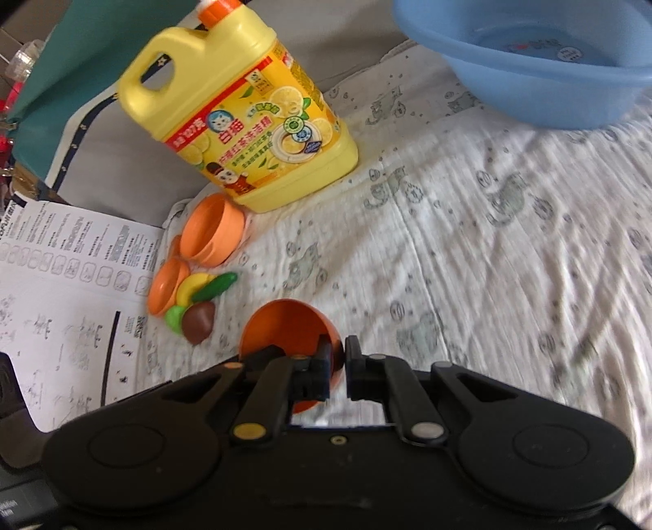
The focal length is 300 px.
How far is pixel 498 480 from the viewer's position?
3.7 cm

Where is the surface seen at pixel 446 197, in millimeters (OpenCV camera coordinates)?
(87, -58, 226)

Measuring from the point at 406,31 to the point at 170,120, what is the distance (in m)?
0.21

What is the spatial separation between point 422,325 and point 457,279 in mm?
40

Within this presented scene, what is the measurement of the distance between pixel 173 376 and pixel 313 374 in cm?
32.3

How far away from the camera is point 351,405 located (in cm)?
20.4

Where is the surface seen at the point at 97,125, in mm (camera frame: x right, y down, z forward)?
(-404, -243, 346)

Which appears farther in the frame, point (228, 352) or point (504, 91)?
point (228, 352)

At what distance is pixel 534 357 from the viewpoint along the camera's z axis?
15.3cm

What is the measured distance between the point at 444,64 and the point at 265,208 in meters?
0.26

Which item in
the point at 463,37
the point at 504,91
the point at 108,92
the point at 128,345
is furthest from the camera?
the point at 128,345

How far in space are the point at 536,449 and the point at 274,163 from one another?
286 millimetres

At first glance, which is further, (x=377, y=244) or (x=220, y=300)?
(x=220, y=300)

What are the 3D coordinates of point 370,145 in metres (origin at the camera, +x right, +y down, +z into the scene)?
(0.034, -0.128, 0.294)

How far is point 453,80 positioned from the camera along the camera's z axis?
0.875ft

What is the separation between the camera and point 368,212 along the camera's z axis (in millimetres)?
259

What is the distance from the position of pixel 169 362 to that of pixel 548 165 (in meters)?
0.47

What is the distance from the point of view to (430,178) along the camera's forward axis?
0.785 ft

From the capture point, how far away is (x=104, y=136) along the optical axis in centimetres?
37.2

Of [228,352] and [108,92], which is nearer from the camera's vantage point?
[228,352]

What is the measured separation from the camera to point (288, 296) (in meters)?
0.27

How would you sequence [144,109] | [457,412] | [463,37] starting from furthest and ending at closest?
[463,37] > [144,109] > [457,412]

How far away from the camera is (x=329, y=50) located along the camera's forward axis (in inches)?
11.91
